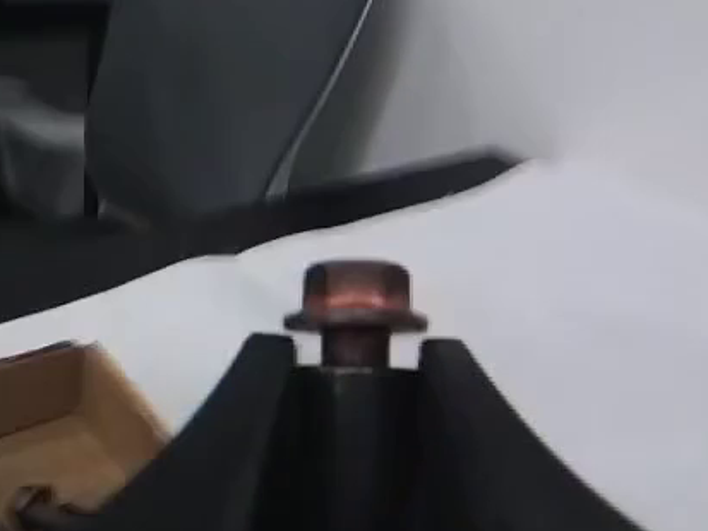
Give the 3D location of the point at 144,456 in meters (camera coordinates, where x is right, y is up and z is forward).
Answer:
(-0.092, -0.084, 0.385)

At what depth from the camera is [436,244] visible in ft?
2.140

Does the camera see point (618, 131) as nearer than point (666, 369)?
No

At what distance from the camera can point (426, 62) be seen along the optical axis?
924 mm

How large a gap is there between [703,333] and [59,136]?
96.1 cm

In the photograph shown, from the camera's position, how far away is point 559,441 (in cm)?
46.5

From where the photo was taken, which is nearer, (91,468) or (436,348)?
(436,348)

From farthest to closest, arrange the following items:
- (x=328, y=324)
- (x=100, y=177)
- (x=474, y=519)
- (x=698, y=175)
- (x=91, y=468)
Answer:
(x=100, y=177) > (x=698, y=175) > (x=91, y=468) > (x=328, y=324) > (x=474, y=519)

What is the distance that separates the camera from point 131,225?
122.1 centimetres

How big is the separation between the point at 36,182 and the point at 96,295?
143.9 cm

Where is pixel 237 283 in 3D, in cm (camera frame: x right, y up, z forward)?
(-7.7, -1.2, 56.3)

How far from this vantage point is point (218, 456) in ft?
0.283

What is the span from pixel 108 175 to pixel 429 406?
3.767 feet

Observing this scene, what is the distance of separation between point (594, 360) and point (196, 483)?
48.7 cm

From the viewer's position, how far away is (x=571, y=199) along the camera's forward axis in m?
0.768

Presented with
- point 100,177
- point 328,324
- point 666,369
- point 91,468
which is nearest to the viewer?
point 328,324

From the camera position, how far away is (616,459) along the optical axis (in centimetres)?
45.9

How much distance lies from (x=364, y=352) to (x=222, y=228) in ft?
1.754

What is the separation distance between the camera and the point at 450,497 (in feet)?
0.312

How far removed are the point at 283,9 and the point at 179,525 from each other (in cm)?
88.6

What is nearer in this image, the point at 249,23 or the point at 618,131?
the point at 618,131

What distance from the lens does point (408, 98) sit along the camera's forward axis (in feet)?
3.146

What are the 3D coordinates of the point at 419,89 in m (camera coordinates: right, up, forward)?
(0.074, 0.199, 0.944)
